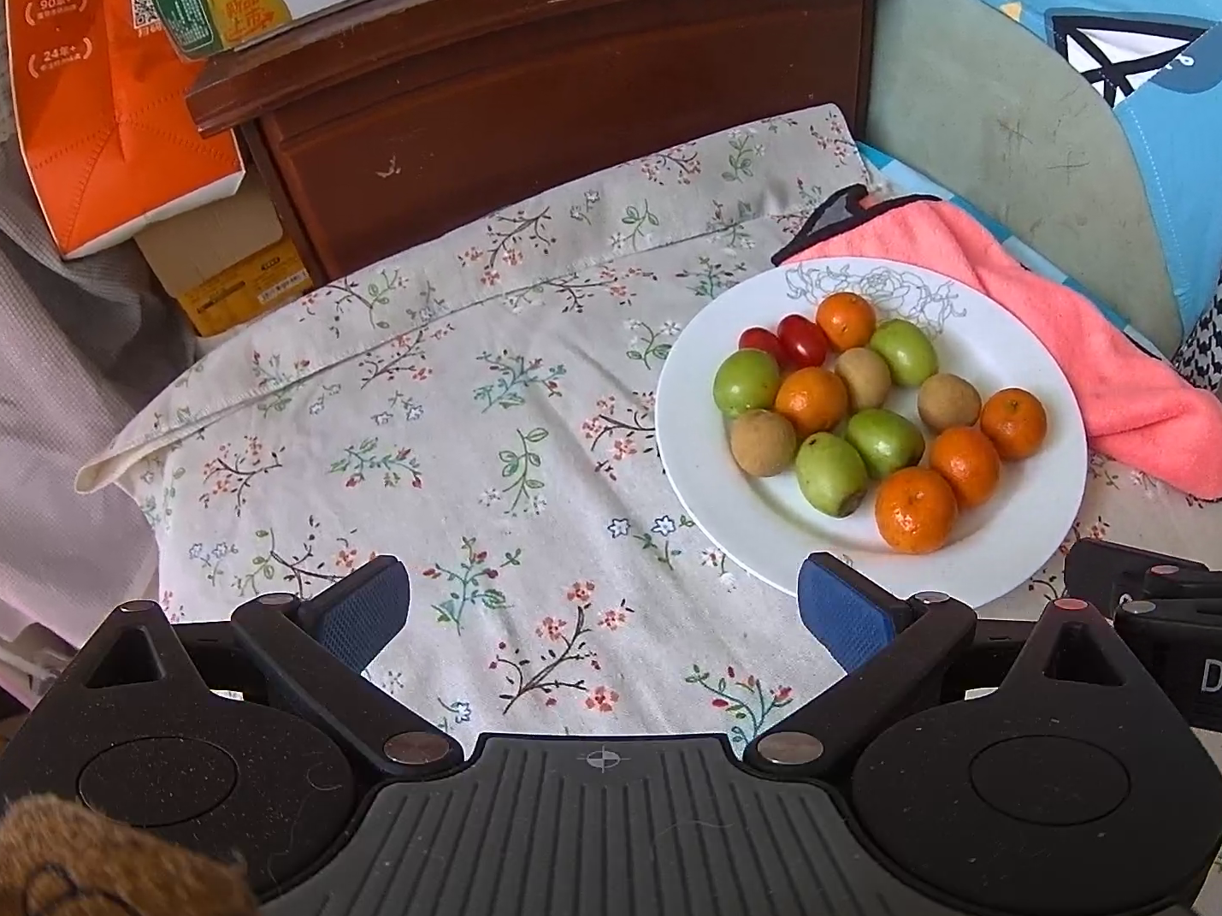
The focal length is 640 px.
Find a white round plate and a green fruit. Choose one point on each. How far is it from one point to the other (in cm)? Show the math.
White round plate: at (764, 521), depth: about 24.4 cm
Green fruit: at (829, 471), depth: about 23.3 cm
Gap across the image: about 3.1 cm
Depth gap = 24.4 - 23.3 = 1.1 cm
Total distance = sqrt(gap across the image^2 + depth gap^2) = sqrt(3.1^2 + 1.1^2) = 3.3 cm
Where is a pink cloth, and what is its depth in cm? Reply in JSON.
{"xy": [1143, 416], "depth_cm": 22.7}
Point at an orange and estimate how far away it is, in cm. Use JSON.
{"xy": [1011, 416], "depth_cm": 23.0}
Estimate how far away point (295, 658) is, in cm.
7.7
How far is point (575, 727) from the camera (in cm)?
21.0
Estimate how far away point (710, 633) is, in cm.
22.7
